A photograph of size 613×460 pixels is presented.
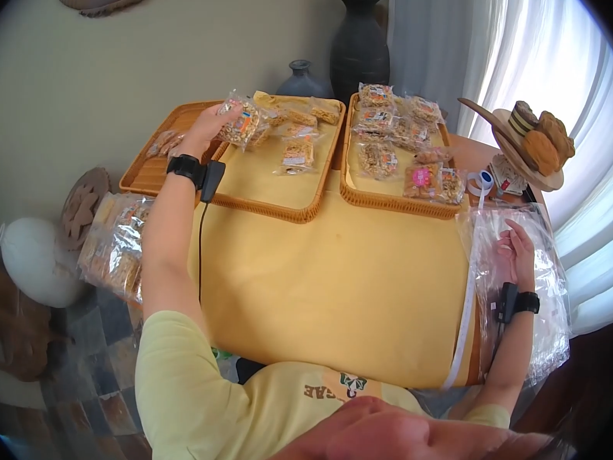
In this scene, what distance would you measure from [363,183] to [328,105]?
0.229 metres

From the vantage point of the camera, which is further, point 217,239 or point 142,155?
point 142,155

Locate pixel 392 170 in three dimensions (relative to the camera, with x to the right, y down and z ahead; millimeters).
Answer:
(170, -116, 434)

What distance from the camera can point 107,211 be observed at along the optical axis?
1.295ft

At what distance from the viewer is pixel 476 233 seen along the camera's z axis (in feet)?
1.197

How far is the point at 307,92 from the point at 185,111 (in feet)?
2.679

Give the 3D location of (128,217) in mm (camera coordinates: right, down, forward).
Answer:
(-342, -21, 362)

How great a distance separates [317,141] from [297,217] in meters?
0.205

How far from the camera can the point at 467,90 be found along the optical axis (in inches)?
35.76

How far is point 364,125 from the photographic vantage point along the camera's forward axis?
0.462 m

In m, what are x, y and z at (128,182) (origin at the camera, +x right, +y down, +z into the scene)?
(-0.485, -0.128, 0.502)

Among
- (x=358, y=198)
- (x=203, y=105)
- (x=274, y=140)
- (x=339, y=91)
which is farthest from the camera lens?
(x=339, y=91)

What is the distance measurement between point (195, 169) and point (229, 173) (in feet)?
0.551

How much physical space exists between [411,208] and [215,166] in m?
0.345

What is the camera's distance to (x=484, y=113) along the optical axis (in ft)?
1.110

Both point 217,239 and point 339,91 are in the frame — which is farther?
point 339,91

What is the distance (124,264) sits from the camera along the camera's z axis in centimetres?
33.5

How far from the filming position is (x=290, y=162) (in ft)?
1.480

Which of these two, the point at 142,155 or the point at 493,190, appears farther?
the point at 142,155

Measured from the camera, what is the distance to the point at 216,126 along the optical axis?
35.3 cm

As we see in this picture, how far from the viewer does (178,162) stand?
306 millimetres

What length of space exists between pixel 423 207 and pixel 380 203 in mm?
79

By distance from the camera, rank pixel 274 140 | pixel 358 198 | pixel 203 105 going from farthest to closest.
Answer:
pixel 203 105, pixel 274 140, pixel 358 198
